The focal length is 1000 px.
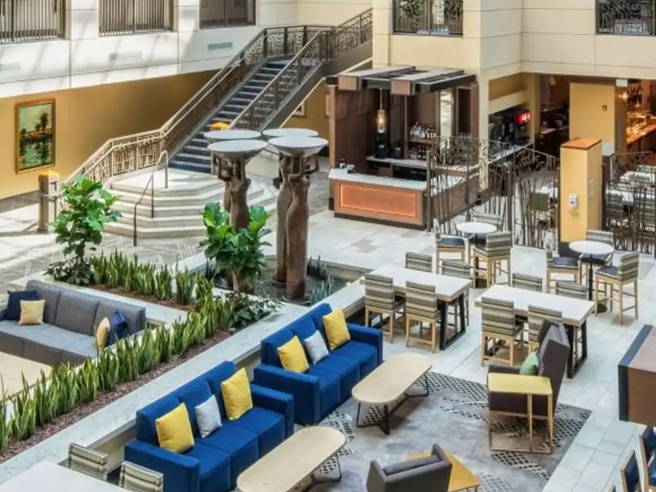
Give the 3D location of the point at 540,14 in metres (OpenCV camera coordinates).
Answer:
(5.84, -6.37, 27.33)

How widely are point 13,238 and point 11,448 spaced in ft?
39.2

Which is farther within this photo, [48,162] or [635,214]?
[48,162]

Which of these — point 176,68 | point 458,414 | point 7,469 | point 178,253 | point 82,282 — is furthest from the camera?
point 176,68

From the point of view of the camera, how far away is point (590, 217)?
20319 millimetres

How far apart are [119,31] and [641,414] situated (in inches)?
785

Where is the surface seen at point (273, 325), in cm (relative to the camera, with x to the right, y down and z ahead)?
(-78, 112, 1420)

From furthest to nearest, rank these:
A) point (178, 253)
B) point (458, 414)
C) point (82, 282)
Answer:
point (178, 253) > point (82, 282) > point (458, 414)

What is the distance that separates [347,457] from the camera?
11860 millimetres

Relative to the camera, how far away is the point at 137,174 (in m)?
23.6

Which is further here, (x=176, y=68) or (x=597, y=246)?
(x=176, y=68)

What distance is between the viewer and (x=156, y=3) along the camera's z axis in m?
25.0

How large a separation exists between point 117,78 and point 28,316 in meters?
9.91

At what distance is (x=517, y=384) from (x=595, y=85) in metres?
18.9

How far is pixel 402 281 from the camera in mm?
15605

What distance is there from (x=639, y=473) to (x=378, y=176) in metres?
15.4

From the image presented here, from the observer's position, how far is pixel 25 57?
20556 millimetres

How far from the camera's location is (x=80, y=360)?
13.3 meters

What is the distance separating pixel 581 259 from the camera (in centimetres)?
1728

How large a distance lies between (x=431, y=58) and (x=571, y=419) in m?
14.4

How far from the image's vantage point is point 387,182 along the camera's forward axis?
23.0 metres

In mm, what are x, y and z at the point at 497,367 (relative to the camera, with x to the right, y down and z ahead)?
(2291, 1637, 13513)

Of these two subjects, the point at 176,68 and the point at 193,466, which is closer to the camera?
the point at 193,466
